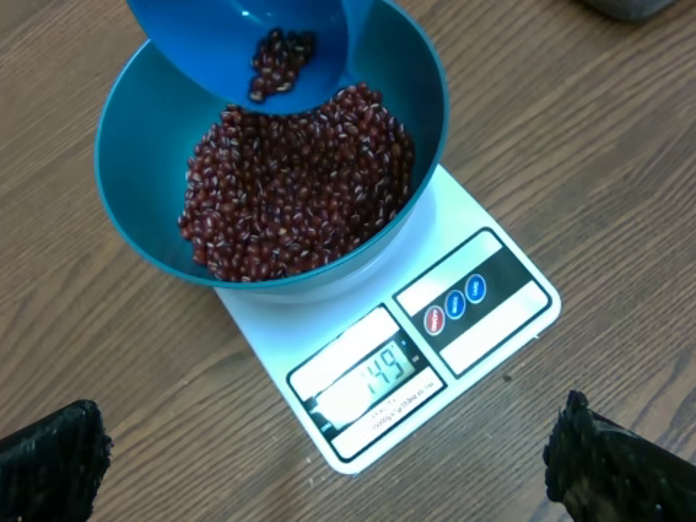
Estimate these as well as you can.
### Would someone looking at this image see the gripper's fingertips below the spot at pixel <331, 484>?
No.

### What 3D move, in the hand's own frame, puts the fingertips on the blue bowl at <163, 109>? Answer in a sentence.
Head 9.6 cm to the left, 3.4 cm up and 20.0 cm forward.

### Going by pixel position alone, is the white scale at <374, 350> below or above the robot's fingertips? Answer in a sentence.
The white scale at <374, 350> appears above the robot's fingertips in the picture.

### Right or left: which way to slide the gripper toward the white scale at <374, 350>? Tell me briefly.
Right, no doubt.

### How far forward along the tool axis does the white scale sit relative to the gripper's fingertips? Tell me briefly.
The white scale: 13.8 cm.

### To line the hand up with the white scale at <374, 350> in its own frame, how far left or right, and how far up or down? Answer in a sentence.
To center the white scale at <374, 350> on the tool axis, the gripper moves 2.1 cm to the right and 8.3 cm down.

